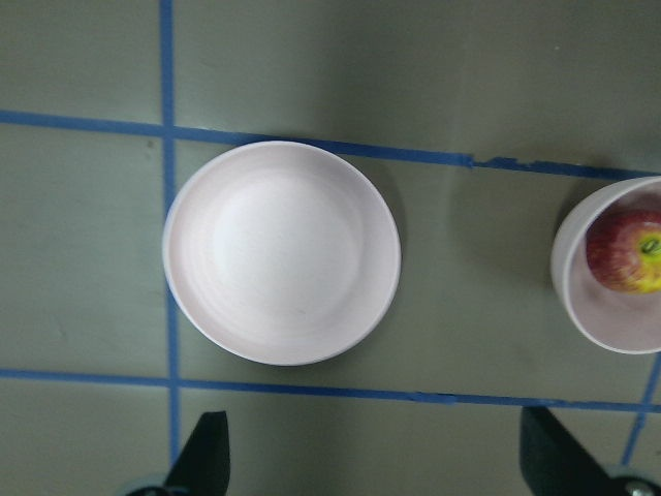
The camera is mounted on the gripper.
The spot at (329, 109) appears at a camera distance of 39.5 cm.
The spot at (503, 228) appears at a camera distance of 43.3 cm.
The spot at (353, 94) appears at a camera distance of 39.2 cm.
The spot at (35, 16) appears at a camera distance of 36.6 cm.
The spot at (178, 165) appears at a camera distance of 40.6 cm.
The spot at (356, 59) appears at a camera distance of 38.4 cm.
